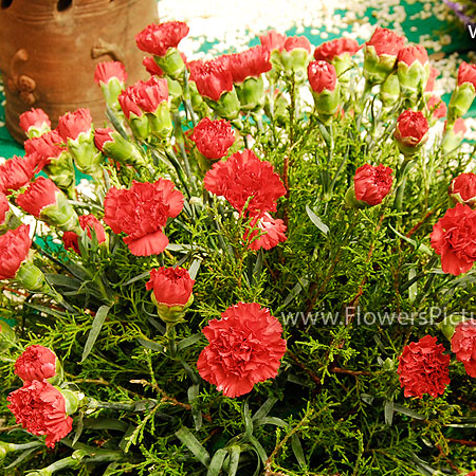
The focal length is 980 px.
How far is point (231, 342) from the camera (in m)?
0.643
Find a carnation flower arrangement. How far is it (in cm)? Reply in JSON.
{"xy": [299, 371], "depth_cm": 81.3}
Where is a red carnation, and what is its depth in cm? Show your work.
Location: (241, 349)
Edges: (217, 387), (268, 311)
Apparent size = √((268 − 217)² + (387 − 311)²) = 92 px
Physical size ≈ 6.0 cm
Depth = focal length × physical size ÷ apparent size = 980 × 6.0 ÷ 92 = 63.9 cm
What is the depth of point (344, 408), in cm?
81.2
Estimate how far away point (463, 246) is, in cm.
66.8
